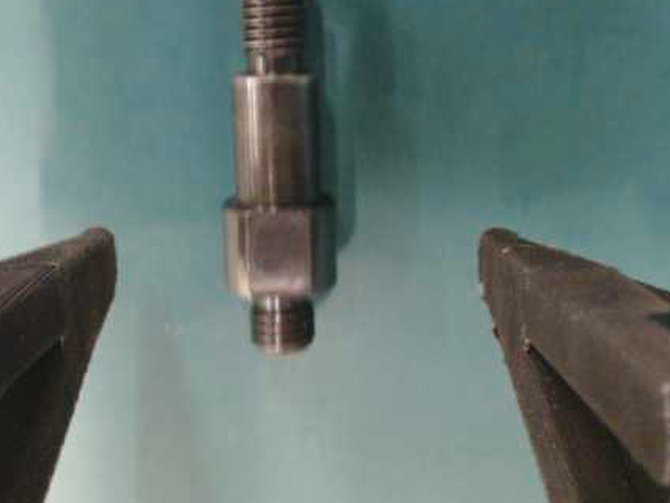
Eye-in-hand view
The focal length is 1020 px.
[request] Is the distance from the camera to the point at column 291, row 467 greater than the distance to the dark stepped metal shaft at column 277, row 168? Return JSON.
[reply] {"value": true}
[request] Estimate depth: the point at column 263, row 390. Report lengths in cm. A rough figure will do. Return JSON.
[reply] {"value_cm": 19}
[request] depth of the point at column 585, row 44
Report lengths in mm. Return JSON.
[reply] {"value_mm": 171}
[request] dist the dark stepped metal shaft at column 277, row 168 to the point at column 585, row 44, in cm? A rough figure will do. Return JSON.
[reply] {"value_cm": 6}
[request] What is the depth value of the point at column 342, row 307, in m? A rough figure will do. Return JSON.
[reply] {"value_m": 0.18}
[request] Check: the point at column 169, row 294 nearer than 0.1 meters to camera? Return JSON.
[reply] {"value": false}
